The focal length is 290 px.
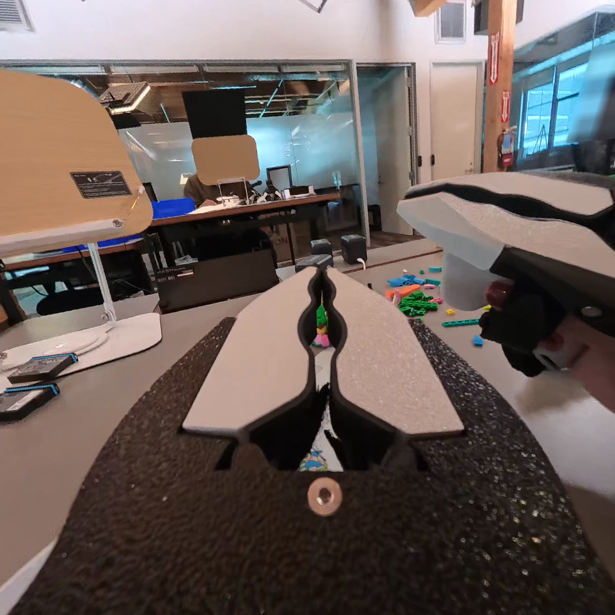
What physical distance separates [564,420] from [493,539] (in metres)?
0.22

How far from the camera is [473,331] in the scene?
329 mm

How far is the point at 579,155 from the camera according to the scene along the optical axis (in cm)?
166.9

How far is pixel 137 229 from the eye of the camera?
0.48 metres

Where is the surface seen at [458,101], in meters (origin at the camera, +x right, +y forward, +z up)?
(2.303, 4.186, 3.156)

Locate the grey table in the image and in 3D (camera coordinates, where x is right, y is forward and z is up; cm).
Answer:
(85,435), at (-18.9, 26.9, -10.7)

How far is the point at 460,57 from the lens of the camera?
12.965 ft

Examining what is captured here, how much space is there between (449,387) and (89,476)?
7.9cm

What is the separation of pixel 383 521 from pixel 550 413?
0.23 meters

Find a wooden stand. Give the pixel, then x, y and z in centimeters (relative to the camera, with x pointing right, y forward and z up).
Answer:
(47, 170), at (-34.7, 40.3, 18.8)

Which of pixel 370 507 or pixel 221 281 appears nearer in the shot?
pixel 370 507

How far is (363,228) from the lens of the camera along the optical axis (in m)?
4.39

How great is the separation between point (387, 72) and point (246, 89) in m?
2.07

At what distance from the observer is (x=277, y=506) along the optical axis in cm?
5.0

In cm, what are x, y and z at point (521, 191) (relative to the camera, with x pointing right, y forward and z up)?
(10.3, 13.2, 5.6)

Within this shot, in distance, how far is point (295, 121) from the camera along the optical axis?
3.69 m

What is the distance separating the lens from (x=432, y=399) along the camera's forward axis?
2.76 inches

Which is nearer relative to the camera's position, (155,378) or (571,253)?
(571,253)

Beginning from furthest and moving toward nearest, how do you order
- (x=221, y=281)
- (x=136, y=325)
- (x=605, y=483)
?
(x=221, y=281) → (x=136, y=325) → (x=605, y=483)
